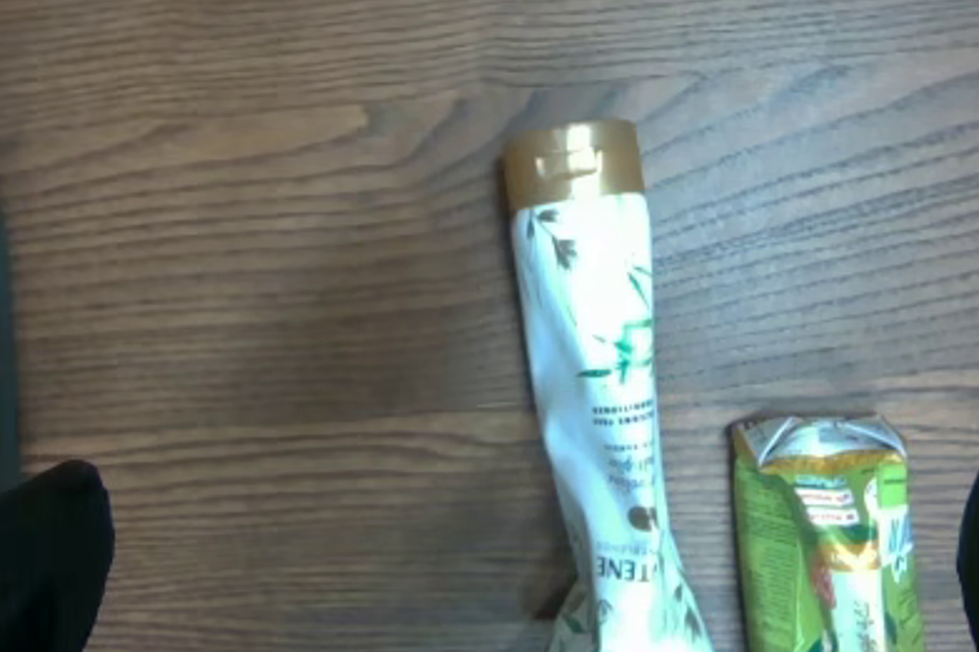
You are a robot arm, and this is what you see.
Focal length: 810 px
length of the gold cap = 4 cm
